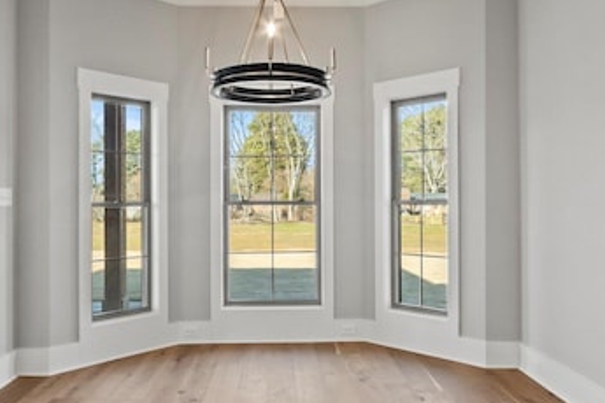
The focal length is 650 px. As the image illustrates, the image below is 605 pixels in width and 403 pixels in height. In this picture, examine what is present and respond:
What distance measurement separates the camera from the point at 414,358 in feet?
16.7

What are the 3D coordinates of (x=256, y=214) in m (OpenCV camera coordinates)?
(-0.40, 0.11, 5.71)

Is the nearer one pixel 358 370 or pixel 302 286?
pixel 358 370

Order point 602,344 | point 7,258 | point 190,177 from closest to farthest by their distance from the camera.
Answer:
point 602,344, point 7,258, point 190,177

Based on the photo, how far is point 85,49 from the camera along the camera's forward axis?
4864 mm

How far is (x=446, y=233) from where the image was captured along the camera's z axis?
518 cm

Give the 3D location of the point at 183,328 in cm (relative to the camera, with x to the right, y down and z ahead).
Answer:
(-101, 107, 553)

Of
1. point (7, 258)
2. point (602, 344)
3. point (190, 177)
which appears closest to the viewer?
point (602, 344)

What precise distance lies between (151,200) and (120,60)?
3.82 ft

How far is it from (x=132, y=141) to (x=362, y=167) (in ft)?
6.38

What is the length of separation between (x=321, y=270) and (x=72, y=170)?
2219 millimetres

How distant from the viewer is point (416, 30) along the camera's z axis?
5.26 meters

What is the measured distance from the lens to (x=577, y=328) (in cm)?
396

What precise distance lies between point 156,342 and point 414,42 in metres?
3.23

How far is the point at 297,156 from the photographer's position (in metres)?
5.73

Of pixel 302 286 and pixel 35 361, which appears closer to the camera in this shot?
pixel 35 361

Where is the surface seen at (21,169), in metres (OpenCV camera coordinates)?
(-2.02, -0.24, 4.65)

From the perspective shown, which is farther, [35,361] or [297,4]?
[297,4]

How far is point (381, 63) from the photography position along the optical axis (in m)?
5.50

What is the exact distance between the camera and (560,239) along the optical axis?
418 centimetres

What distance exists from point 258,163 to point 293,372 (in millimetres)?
1890

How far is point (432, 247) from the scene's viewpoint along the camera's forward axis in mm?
5301

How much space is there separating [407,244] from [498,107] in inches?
53.5
